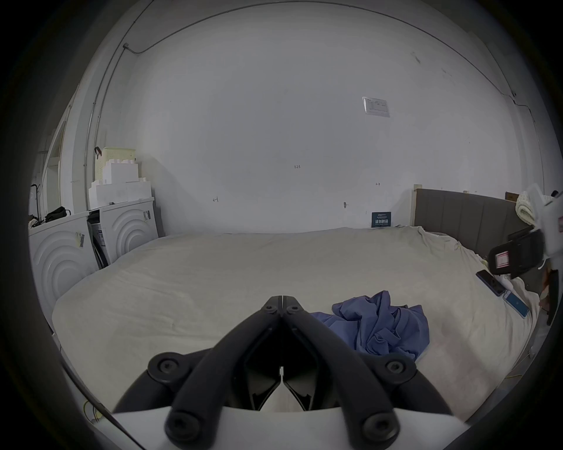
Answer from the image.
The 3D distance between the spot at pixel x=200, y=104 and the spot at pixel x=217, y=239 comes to 115.6 cm.
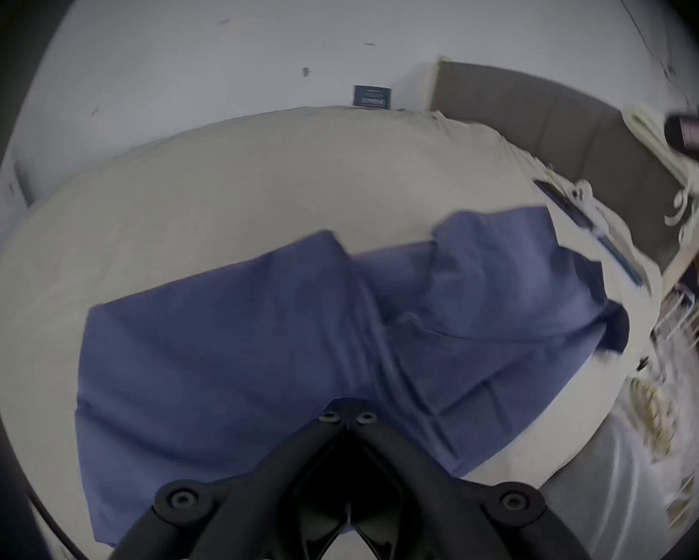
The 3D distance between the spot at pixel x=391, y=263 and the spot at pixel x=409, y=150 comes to 33.0 cm.
